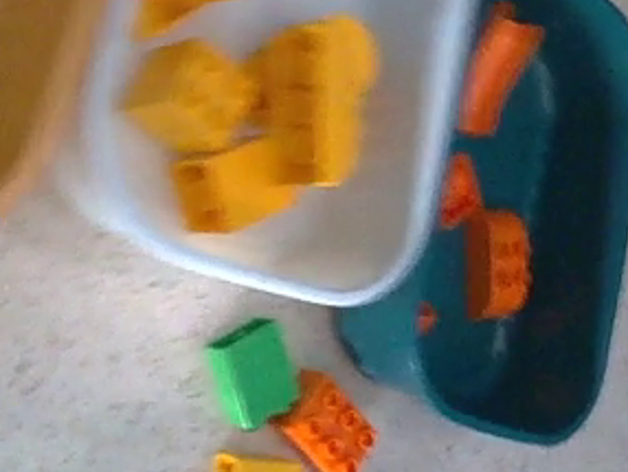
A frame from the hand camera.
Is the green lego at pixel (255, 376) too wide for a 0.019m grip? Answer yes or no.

Yes.

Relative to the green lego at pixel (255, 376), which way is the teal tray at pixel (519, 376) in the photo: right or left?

Right.

